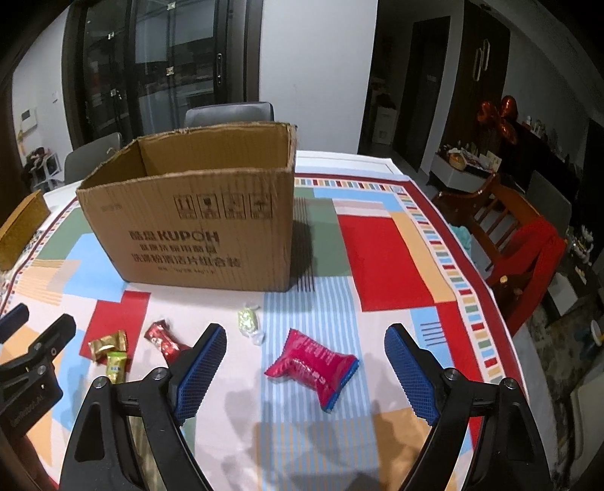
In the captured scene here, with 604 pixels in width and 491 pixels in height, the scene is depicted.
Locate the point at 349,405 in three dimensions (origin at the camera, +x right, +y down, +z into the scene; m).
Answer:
(0.040, 0.132, 0.180)

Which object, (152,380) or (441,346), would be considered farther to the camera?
(441,346)

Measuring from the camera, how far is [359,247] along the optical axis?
0.327 metres

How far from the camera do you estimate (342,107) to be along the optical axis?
3.611 feet

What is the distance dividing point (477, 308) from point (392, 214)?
221 millimetres

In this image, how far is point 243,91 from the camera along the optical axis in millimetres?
1056

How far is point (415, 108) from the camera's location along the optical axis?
7.614 ft

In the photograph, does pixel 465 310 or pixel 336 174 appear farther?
pixel 336 174

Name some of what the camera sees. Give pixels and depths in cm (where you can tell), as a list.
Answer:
- pink packet [313,368]: 17.5 cm
- small clear-wrapped candy [248,323]

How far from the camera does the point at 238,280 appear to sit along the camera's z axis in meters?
0.243

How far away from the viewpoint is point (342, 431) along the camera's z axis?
161 mm

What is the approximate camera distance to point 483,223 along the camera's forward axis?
1.752 metres

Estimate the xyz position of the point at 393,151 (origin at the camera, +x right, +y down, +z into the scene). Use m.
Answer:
(1.292, -1.585, 2.971)

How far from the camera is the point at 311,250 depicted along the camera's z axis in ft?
1.040

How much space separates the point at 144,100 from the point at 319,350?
176.5 centimetres

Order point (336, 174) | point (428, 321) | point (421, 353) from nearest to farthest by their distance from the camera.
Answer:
point (421, 353)
point (428, 321)
point (336, 174)

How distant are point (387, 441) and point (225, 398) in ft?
0.501

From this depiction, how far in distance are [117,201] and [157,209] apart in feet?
0.153
